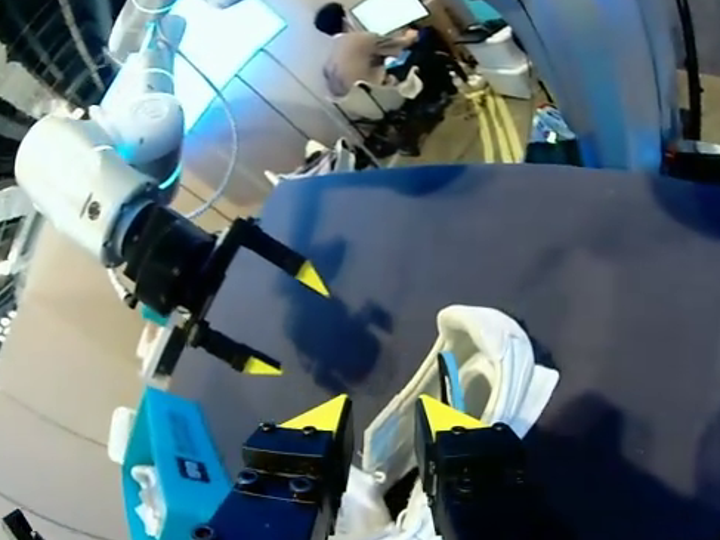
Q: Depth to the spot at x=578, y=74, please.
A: 404 mm
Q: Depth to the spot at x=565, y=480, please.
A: 167 mm
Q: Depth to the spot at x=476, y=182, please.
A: 402 mm
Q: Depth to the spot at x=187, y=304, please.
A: 249 mm
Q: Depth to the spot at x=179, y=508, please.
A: 284 mm
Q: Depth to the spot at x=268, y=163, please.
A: 2020 mm
